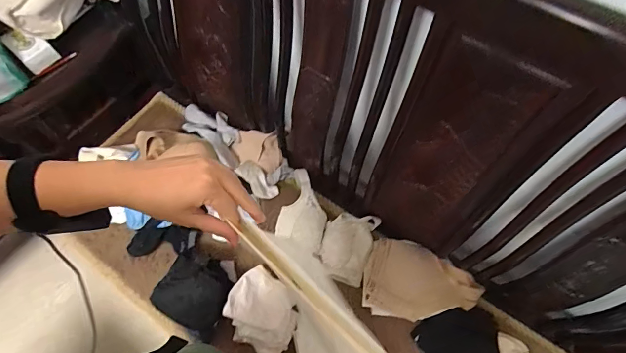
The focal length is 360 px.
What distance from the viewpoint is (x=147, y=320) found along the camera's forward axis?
0.92m

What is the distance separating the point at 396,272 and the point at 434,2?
0.59m

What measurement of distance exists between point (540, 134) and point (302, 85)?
1.491 ft

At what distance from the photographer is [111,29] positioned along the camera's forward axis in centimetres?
101.2

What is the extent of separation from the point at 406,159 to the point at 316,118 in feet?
0.76

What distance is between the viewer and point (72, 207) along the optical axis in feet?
1.15

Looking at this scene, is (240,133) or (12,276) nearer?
(240,133)

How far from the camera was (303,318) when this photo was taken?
0.86 meters

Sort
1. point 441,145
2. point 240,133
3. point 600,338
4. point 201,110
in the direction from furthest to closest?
point 201,110, point 240,133, point 600,338, point 441,145

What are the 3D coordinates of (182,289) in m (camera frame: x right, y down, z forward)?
(-0.306, 0.265, 0.853)

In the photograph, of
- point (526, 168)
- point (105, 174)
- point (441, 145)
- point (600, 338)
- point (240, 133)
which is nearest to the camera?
point (105, 174)

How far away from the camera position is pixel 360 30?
601 mm

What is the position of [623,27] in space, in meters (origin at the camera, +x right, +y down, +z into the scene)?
(0.336, -0.160, 0.393)

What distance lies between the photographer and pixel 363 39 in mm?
609

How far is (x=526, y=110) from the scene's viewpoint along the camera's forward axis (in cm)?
50.2

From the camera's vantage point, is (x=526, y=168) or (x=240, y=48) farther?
(x=240, y=48)

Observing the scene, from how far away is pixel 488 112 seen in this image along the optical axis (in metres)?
0.55

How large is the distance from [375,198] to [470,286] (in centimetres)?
31.6

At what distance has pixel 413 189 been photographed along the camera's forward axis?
75.8 centimetres

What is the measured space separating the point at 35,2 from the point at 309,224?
904mm

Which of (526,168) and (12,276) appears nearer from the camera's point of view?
(526,168)

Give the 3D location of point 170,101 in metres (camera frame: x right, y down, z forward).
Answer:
(-0.457, -0.240, 1.164)

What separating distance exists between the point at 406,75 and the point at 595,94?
0.26 meters
